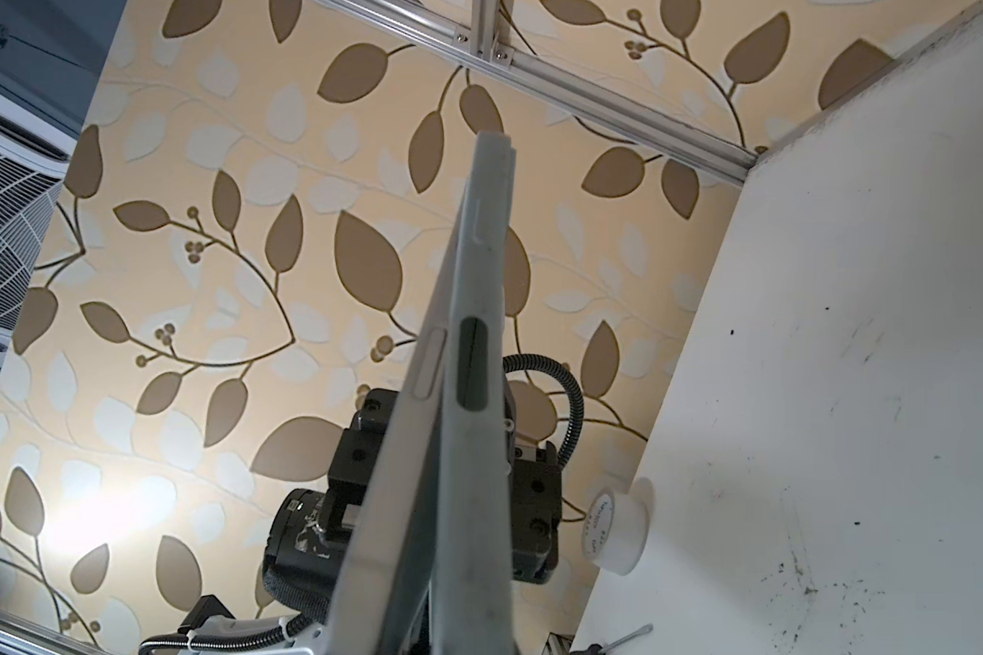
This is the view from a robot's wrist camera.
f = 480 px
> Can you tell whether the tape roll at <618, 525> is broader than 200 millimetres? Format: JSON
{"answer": false}
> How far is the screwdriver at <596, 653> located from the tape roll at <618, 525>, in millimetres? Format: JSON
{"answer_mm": 147}
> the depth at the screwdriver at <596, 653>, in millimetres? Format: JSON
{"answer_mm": 584}
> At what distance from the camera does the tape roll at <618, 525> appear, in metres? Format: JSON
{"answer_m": 0.591}
